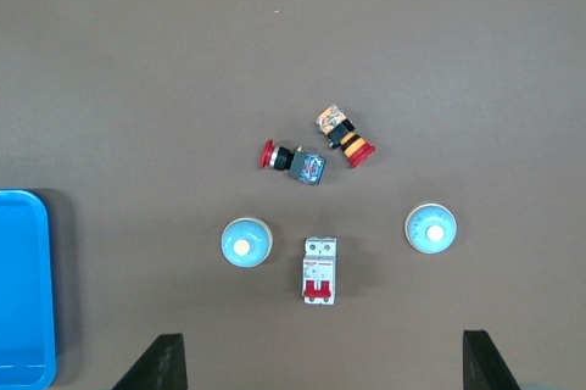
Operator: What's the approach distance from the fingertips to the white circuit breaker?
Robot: Something like 39.7 cm.
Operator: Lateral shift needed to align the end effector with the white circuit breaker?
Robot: 2.6 cm to the left, roughly.
